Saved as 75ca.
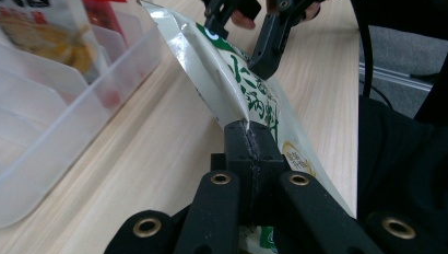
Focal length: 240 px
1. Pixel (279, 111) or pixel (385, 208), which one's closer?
pixel (279, 111)
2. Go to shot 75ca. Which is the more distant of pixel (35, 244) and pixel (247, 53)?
pixel (247, 53)
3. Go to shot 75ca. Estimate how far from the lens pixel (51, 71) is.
18.4 centimeters
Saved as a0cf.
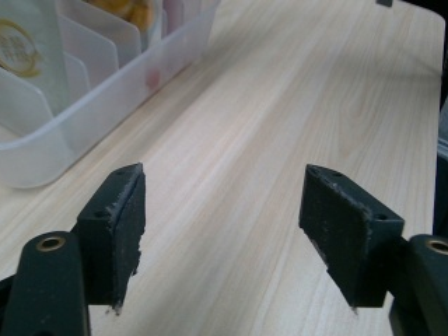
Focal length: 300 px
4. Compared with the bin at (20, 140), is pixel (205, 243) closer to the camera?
no
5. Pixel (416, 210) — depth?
22.2 centimeters
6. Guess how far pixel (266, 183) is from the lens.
21.2 centimeters
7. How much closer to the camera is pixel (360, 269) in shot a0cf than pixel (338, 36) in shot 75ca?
23.8 centimeters
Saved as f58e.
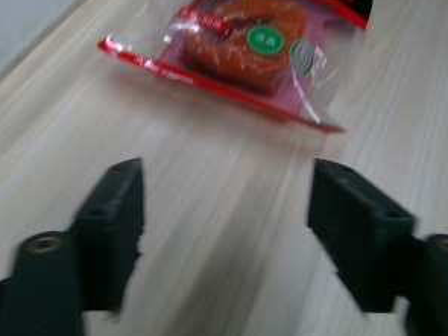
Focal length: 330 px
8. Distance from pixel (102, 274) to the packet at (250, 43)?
12.1 centimeters
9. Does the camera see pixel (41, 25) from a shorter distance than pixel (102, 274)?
no
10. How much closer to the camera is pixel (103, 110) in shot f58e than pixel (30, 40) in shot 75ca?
2.6 centimeters
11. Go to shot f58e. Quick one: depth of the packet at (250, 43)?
15.2 centimeters
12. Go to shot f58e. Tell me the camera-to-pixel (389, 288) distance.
7.6 centimeters
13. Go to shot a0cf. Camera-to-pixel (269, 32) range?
33.7 centimeters
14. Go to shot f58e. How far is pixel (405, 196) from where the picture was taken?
14.9 centimeters
